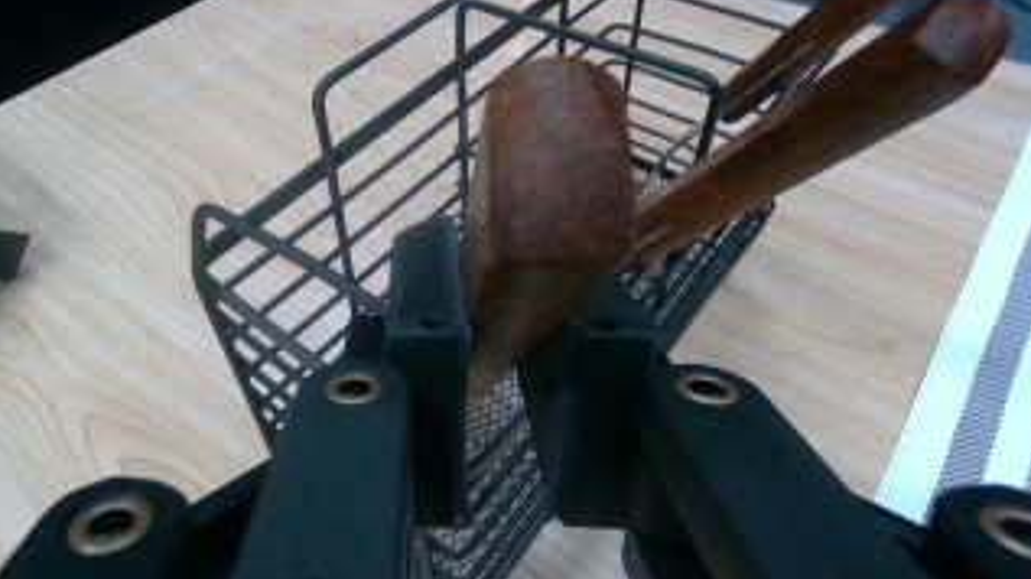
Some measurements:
Question: The brown wooden handle near column 925, row 63 needs to end up where the placemat near column 1006, row 427 is; how far left/right, up/down and forward/back should it go by the camera's axes? Use cm.
Answer: Right 15.0 cm; down 8.8 cm; forward 16.7 cm.

Question: Is the brown wooden handle narrow enough for the robot's fingers, which open to 3 cm? (Y/N)
Answer: Y.

